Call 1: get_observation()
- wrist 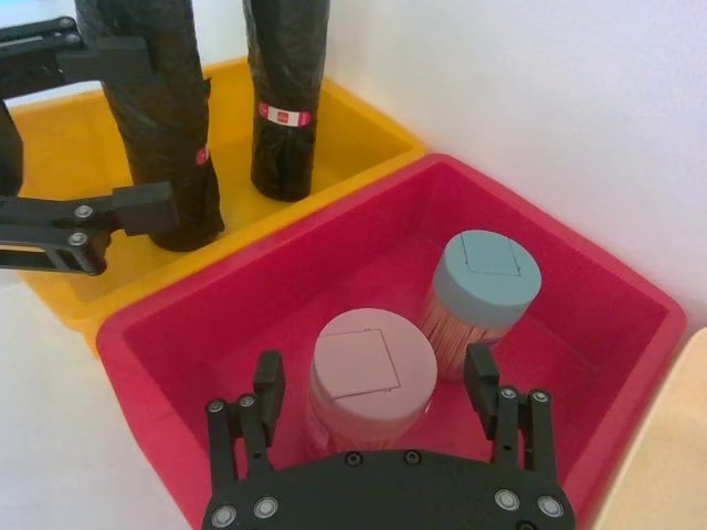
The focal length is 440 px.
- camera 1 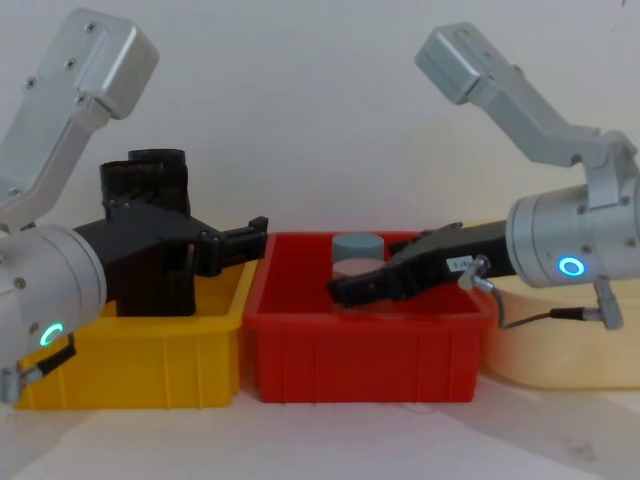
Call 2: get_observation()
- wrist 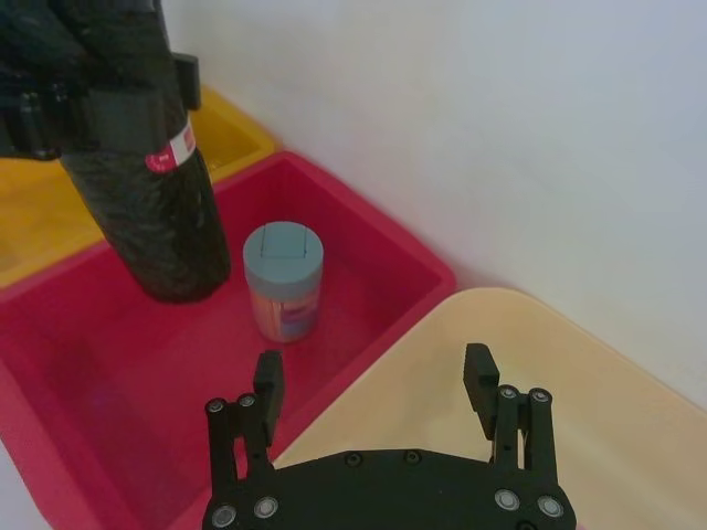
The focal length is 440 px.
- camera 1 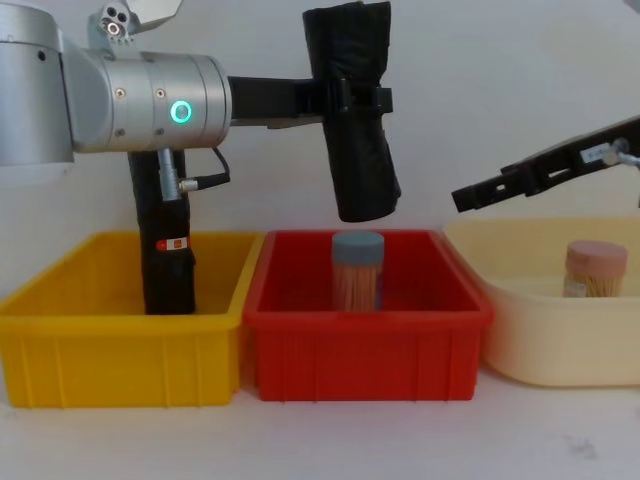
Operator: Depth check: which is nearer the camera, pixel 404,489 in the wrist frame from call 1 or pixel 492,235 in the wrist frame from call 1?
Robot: pixel 404,489 in the wrist frame from call 1
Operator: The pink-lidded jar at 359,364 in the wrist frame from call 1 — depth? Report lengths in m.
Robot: 0.162
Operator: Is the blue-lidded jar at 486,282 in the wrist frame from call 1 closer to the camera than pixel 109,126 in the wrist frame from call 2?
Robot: Nope
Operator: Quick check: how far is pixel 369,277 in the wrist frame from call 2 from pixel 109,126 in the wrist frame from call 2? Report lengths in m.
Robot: 0.231
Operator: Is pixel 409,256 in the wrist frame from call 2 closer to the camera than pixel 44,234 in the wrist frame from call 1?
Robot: Nope
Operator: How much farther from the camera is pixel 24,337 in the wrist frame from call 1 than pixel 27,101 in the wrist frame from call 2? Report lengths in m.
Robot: 0.123
